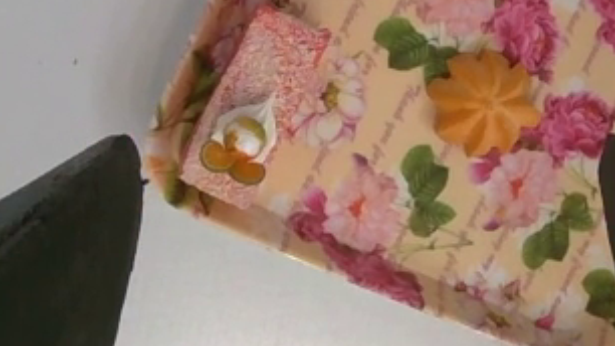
In the wrist camera image, does the pink cake slice need to be moved right or left to be at the orange pastry?
[A] left
[B] right
[B] right

Is the orange pastry too wide for the robot's fingers, which open to 22 millimeters?
[A] No
[B] Yes
[B] Yes

